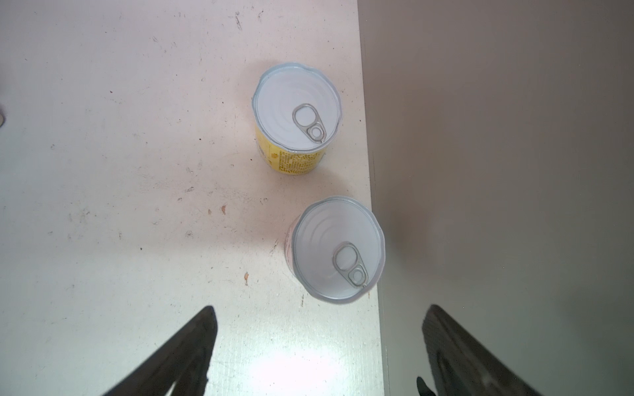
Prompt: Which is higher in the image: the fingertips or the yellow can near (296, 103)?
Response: The yellow can near (296, 103).

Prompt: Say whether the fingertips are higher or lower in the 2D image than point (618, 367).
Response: Higher.

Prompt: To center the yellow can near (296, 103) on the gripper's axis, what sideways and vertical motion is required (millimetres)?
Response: 17 millimetres left, then 68 millimetres up.

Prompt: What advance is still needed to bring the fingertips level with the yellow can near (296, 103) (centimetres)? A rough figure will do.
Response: Around 13 centimetres.

